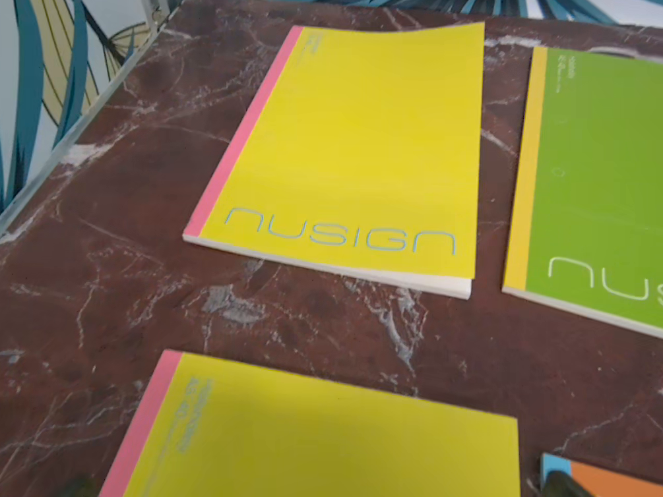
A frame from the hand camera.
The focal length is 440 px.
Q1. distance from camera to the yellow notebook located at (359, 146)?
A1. 270mm

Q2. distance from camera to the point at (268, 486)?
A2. 166mm

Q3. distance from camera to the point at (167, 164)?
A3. 271mm

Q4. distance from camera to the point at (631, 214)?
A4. 239mm

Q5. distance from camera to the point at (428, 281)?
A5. 221mm

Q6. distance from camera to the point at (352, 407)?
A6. 184mm

